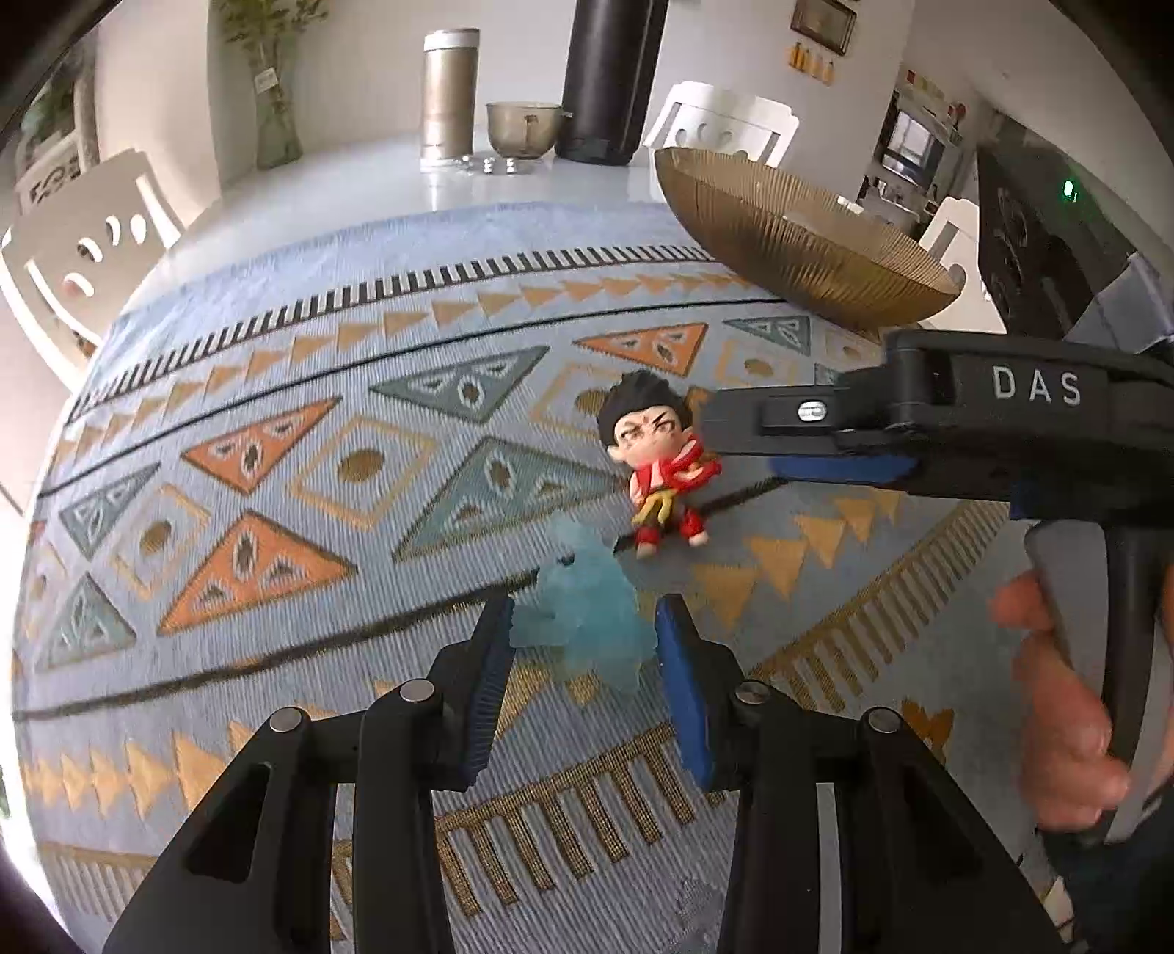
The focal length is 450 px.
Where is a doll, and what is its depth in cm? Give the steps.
Position in the image: (646, 422)
Endpoints: (635, 372), (689, 543)
Apparent size = sqrt((689 - 635)^2 + (543 - 372)^2) = 179 px
Real size ≈ 6.3 cm
Distance = focal length * real size / apparent size = 450 * 6.3 / 179 = 15.8 cm
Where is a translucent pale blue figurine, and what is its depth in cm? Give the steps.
Position in the image: (585, 610)
Endpoints: (562, 678), (617, 561)
Apparent size = sqrt((617 - 562)^2 + (678 - 561)^2) = 129 px
Real size ≈ 3.7 cm
Distance = focal length * real size / apparent size = 450 * 3.7 / 129 = 12.9 cm
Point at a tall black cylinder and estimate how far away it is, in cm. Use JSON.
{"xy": [593, 140], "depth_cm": 46.5}
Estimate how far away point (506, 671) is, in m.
0.106
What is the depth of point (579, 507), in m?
0.155
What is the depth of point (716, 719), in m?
0.069
